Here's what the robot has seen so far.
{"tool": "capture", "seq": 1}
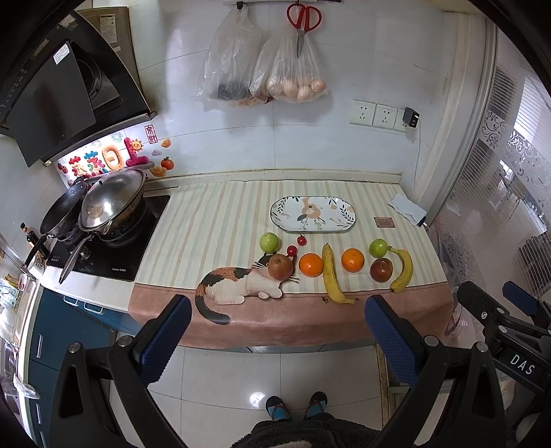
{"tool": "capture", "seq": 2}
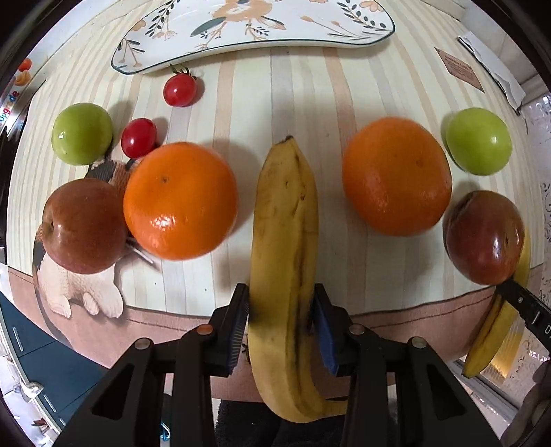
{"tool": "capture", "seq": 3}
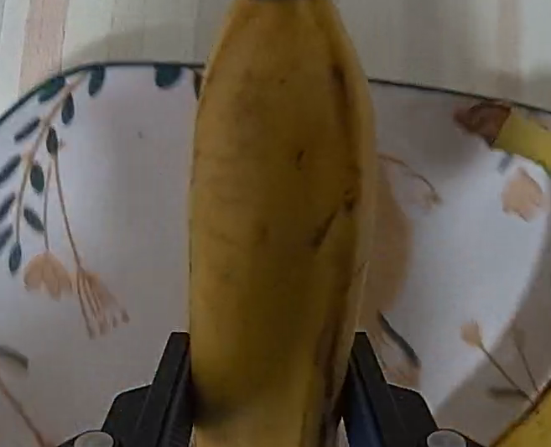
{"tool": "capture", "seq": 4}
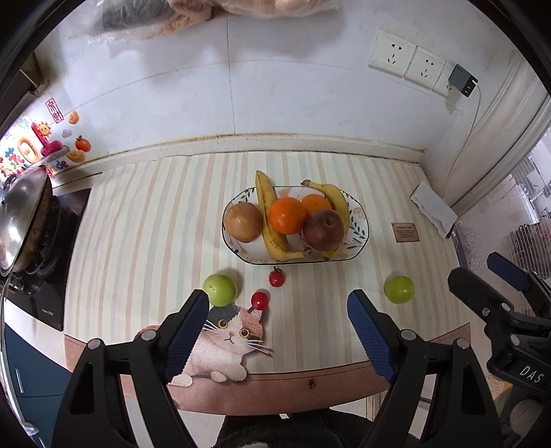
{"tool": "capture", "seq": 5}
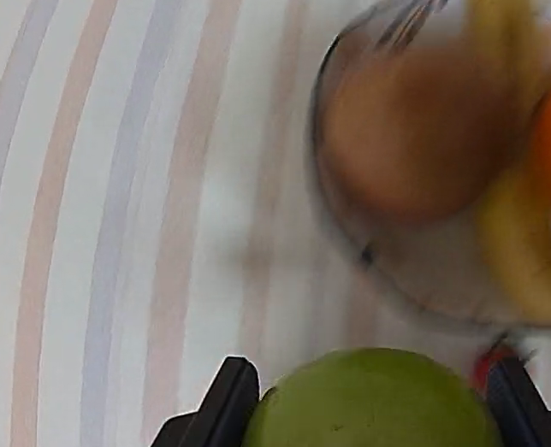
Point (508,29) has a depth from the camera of 19.7 centimetres.
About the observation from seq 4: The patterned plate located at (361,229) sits 39.4 centimetres from the camera.
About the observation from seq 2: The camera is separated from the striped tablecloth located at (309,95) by 13.2 centimetres.
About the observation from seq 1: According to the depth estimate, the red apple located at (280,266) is 51.6 centimetres from the camera.
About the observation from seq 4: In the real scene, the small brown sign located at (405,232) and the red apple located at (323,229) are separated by 26.0 centimetres, point to point.
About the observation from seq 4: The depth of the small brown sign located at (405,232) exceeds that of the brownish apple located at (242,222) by 9.4 centimetres.
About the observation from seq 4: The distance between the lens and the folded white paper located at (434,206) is 44.1 centimetres.
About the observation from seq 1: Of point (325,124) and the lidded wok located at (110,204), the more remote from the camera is point (325,124).
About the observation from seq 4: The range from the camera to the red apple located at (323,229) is 30.3 centimetres.
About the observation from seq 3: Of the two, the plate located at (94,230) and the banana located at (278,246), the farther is the plate.
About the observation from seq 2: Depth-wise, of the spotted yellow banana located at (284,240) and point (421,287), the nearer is the spotted yellow banana located at (284,240).
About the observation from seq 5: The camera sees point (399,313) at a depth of 22.6 centimetres.
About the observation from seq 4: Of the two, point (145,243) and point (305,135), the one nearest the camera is point (145,243).
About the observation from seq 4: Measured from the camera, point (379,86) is 33.3 centimetres away.
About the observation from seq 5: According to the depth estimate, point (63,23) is 25.1 centimetres from the camera.
